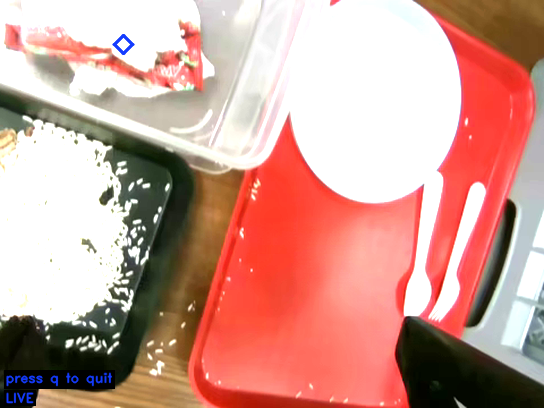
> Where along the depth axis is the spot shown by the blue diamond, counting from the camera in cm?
24.8 centimetres
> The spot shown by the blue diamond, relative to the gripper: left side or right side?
Left
